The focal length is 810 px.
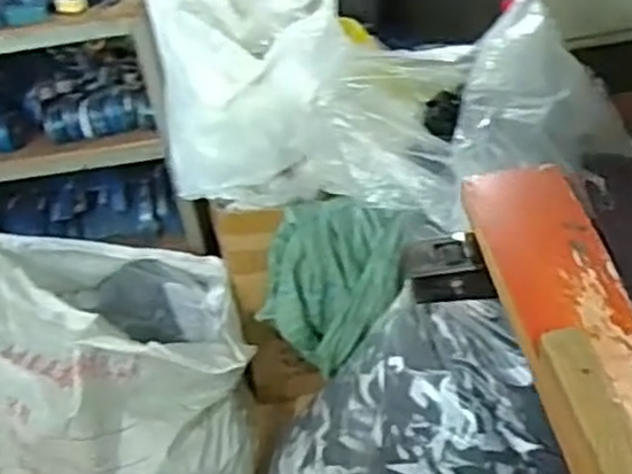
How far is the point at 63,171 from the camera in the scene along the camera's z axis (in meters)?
1.840

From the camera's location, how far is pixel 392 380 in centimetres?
140.2

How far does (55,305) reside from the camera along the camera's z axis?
1.762 metres

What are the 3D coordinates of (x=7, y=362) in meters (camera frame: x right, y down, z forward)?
(-0.649, 0.263, 1.670)

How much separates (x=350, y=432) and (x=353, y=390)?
0.077 m

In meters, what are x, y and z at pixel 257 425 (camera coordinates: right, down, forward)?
(-0.144, 0.462, 1.965)

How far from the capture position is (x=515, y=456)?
1.307 meters

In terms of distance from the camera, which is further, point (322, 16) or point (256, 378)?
point (256, 378)

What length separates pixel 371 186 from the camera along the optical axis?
3.752 ft

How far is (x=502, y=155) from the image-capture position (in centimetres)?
109.2

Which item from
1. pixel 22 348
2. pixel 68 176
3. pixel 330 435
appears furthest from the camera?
pixel 68 176

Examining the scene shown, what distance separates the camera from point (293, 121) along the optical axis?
5.144 feet

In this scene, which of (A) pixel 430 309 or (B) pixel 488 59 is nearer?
(B) pixel 488 59

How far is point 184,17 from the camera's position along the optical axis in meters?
1.468

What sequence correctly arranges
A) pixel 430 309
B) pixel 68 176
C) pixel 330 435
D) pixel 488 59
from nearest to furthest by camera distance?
pixel 488 59, pixel 430 309, pixel 330 435, pixel 68 176

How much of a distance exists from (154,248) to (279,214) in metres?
0.346

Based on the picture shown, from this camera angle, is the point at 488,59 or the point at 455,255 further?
the point at 488,59

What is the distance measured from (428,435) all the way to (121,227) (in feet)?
3.230

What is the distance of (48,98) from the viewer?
1833 millimetres

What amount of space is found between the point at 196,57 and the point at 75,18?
0.354 meters

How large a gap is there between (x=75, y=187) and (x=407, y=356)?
0.978 metres

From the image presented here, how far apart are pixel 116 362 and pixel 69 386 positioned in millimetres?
105

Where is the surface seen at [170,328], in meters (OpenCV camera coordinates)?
(-0.346, 0.218, 1.899)
